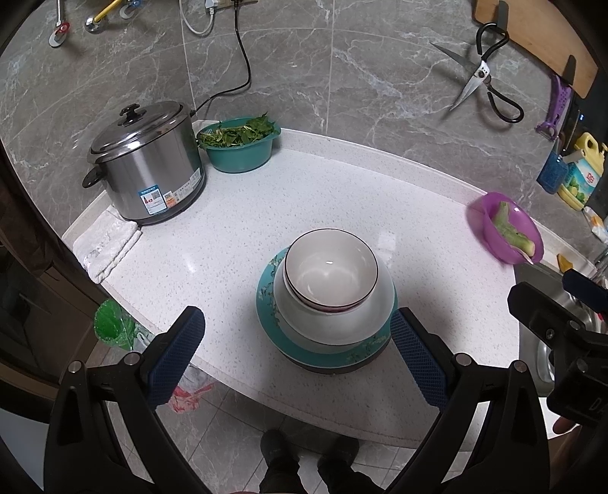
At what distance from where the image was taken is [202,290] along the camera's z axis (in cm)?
33.3

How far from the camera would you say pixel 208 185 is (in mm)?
498

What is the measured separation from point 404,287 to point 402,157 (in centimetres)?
34.9

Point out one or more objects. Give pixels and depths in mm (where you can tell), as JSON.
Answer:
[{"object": "small bowl", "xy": [330, 273]}, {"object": "teal plate", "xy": [304, 348]}, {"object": "green bowl", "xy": [241, 150], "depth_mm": 491}, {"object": "wide white bowl", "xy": [334, 326]}, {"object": "white counter", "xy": [342, 197], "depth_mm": 485}, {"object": "white cloth", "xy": [106, 244], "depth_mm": 343}]

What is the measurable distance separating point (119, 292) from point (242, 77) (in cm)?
59.1

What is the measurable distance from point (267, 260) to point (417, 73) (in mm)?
509

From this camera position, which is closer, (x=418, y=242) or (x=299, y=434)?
(x=418, y=242)

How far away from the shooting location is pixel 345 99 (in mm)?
476

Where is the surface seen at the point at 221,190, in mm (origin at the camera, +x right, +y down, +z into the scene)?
(-171, -125, 485)

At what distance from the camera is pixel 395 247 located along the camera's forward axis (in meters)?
0.40

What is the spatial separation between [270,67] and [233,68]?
4.41 inches

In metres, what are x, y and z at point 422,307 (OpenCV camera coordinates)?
(0.194, 0.093, 0.329)

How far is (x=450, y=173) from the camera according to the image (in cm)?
49.2

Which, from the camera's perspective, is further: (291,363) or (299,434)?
(299,434)

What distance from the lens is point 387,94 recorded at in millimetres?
429

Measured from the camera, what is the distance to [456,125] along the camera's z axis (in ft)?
1.32

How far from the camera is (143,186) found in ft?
1.14

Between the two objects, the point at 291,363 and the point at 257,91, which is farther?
the point at 257,91
